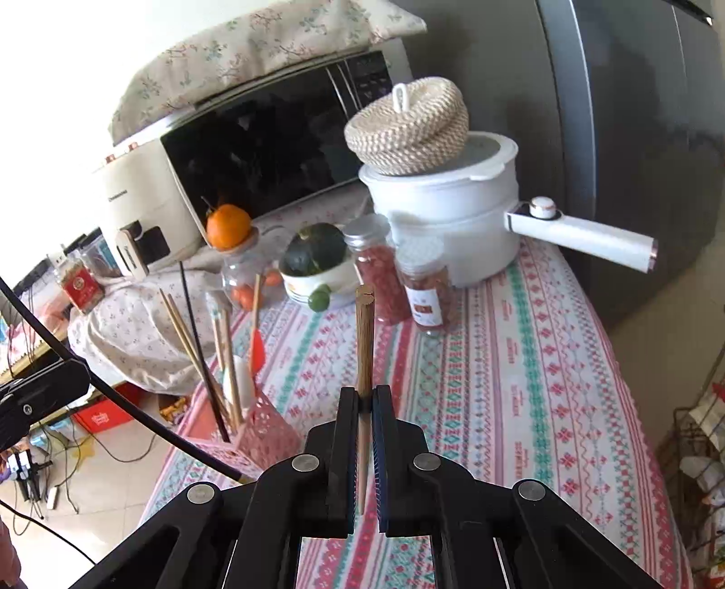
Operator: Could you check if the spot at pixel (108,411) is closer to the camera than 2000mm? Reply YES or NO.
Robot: YES
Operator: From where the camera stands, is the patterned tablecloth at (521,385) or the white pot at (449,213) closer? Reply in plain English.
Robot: the patterned tablecloth
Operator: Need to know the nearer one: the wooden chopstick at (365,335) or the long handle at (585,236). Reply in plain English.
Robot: Looks like the wooden chopstick.
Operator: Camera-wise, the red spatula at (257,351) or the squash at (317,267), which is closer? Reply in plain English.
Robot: The red spatula, I think.
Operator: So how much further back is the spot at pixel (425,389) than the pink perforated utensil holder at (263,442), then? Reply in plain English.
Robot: Looks like 73mm.
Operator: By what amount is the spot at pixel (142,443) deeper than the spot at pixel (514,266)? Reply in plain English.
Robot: 333mm, approximately.
